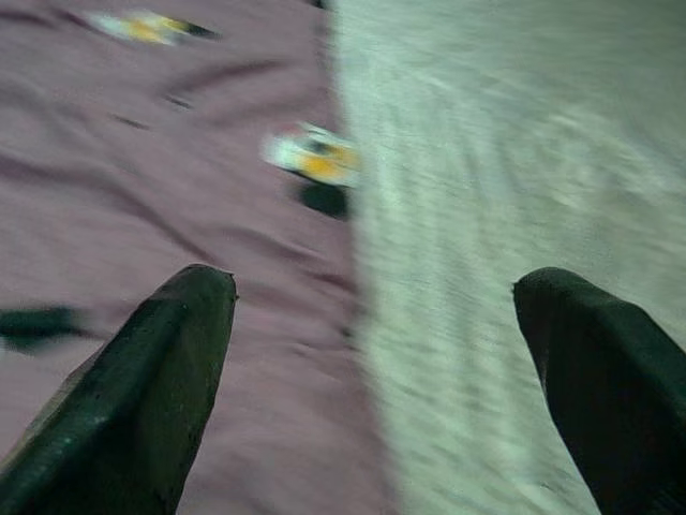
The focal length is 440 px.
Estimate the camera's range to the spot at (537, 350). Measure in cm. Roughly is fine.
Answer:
It's about 9 centimeters away.
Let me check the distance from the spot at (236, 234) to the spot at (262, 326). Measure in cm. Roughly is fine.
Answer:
About 9 centimeters apart.
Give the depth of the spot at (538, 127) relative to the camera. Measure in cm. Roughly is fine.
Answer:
I'd say 53 centimeters.
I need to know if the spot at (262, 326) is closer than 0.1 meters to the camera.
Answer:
No.
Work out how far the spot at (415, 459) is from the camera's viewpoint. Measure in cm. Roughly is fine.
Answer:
About 25 centimeters from the camera.
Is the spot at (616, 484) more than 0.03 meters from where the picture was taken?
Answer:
Yes.
